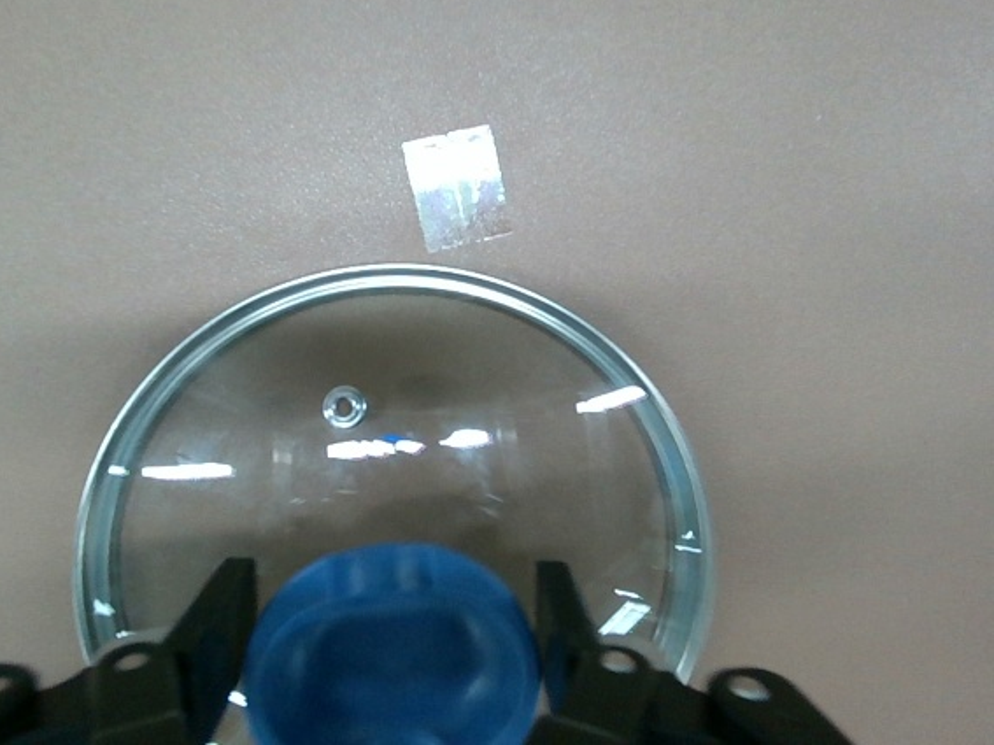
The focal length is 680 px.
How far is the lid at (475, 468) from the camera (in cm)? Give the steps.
Real size: about 16.2 cm
Endpoints: (99, 455), (697, 476)
Size in the image = sqrt((697 - 99)^2 + (476 - 455)^2) = 598 px
Depth = focal length * real size / size in the image = 680 * 16.2 / 598 = 18.4 cm
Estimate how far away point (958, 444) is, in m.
0.20
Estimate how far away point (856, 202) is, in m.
0.19
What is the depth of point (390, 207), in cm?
18.1
